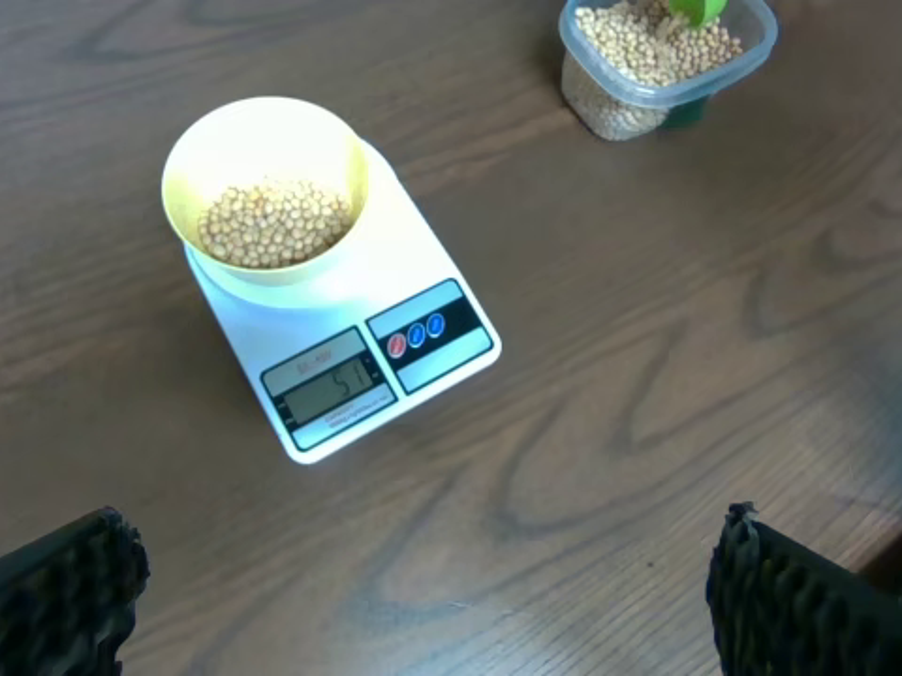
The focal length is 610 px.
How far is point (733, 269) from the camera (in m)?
0.453
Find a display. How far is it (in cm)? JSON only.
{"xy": [342, 382], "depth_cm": 37.4}
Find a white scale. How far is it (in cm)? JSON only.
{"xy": [356, 340], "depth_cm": 38.1}
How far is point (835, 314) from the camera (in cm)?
44.7
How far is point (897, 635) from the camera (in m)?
0.061
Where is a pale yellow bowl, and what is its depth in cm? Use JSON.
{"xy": [271, 138], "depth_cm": 38.2}
